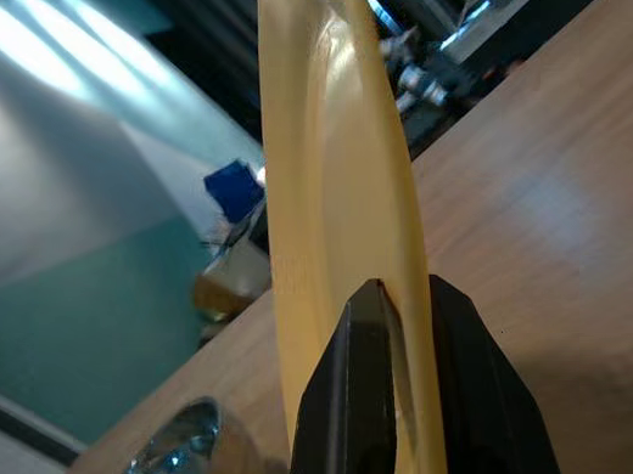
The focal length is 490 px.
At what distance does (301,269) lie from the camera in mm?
205

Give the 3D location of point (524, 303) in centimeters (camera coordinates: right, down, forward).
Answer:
(11.7, 3.7, 27.4)

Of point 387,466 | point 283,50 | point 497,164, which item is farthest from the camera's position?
point 497,164

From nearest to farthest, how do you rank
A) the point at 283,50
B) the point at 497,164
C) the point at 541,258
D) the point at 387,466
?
1. the point at 387,466
2. the point at 283,50
3. the point at 541,258
4. the point at 497,164

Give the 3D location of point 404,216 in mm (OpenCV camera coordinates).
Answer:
(14, -3, 79)

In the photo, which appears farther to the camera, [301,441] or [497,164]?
[497,164]

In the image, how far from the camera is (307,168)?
18.5cm

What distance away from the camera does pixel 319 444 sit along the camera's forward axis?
68mm

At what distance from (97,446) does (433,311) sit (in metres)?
0.831

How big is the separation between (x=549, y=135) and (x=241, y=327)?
0.474 meters

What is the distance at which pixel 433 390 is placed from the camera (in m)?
0.073

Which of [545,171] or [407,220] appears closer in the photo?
[407,220]

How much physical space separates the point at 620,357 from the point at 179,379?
2.034 feet

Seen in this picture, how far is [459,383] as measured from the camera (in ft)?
0.235

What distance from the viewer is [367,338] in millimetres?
79

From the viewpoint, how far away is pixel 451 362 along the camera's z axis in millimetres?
76

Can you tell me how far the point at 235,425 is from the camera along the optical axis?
316 mm

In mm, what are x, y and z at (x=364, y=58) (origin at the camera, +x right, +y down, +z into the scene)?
(8, -31, 85)

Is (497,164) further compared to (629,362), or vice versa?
(497,164)

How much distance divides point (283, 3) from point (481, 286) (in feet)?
0.712

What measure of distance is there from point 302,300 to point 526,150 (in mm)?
289

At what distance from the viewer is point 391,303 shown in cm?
9.1

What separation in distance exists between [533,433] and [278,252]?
16.4cm
